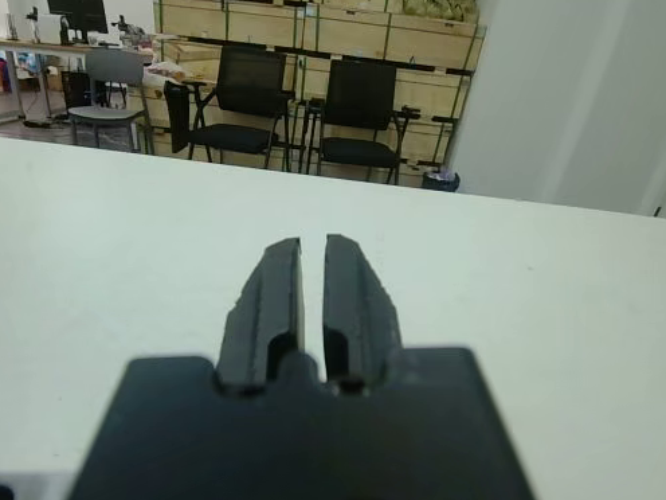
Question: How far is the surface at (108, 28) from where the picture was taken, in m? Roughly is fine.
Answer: roughly 3.03 meters

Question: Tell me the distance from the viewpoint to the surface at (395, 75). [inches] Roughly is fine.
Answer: roughly 89 inches

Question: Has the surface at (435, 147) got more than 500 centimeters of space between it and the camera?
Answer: no

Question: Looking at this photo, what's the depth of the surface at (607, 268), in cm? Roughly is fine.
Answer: roughly 43 centimeters

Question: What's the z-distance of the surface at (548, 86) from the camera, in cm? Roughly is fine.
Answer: roughly 217 centimeters

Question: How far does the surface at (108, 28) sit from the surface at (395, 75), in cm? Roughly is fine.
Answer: roughly 234 centimeters

